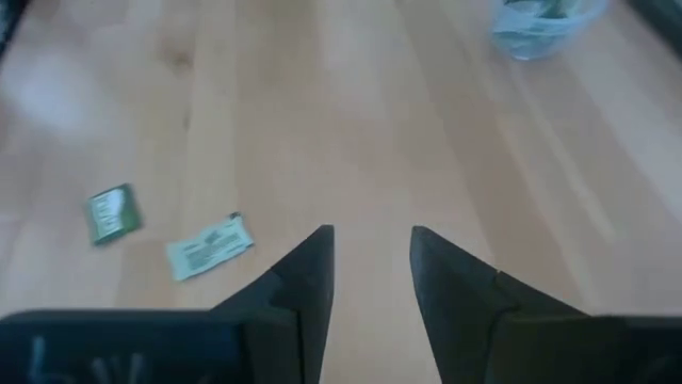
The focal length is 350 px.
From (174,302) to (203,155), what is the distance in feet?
0.431

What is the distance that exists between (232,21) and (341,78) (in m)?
0.169

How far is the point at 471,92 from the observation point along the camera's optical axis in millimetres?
329

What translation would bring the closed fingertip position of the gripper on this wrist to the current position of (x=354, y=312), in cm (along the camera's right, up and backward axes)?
(-0.1, -6.6, -12.9)

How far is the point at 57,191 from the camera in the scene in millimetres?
309

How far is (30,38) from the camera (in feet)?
1.419

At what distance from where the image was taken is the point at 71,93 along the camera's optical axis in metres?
0.375

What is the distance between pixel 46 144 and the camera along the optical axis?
1.113 feet

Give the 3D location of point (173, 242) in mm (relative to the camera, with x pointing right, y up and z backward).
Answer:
(-133, -42, -274)

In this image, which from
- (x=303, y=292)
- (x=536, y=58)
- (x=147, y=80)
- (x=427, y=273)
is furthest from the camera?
(x=147, y=80)

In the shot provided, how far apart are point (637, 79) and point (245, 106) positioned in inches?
14.71

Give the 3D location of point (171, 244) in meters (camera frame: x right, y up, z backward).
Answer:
(-0.134, -0.044, -0.273)

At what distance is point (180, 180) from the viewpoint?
304 mm

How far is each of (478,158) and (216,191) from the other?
8.83 inches

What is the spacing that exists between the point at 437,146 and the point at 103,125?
0.327m

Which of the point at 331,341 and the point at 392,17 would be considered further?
the point at 392,17

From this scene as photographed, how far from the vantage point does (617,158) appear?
0.282 meters

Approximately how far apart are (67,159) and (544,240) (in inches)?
16.58

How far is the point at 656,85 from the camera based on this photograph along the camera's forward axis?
1.038 feet

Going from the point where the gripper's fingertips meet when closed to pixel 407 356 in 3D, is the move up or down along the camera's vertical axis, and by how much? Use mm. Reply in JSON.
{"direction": "down", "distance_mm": 89}

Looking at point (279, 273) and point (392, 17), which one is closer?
point (279, 273)

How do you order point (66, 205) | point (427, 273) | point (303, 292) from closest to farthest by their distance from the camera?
point (303, 292)
point (427, 273)
point (66, 205)

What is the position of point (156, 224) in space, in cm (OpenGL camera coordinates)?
(-15.2, -2.9, -28.4)

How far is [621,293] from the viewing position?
23.1 cm

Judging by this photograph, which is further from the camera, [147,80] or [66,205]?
[147,80]

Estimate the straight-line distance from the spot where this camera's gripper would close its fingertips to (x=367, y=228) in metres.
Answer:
0.160

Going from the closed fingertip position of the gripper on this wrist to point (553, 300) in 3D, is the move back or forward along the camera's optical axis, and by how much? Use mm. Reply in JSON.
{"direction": "back", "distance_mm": 44}
